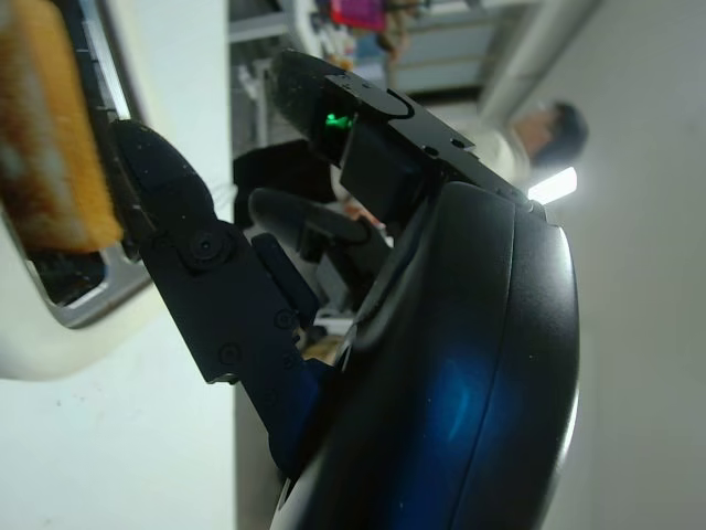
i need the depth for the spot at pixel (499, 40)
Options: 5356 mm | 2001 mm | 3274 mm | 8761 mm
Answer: 3274 mm
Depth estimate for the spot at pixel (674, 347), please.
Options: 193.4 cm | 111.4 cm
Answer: 193.4 cm
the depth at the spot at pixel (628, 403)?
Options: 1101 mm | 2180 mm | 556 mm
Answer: 2180 mm
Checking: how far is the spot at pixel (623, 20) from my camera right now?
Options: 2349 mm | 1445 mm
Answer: 2349 mm
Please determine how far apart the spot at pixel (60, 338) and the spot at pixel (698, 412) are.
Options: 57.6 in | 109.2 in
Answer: 109.2 in
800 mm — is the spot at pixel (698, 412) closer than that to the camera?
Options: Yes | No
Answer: No
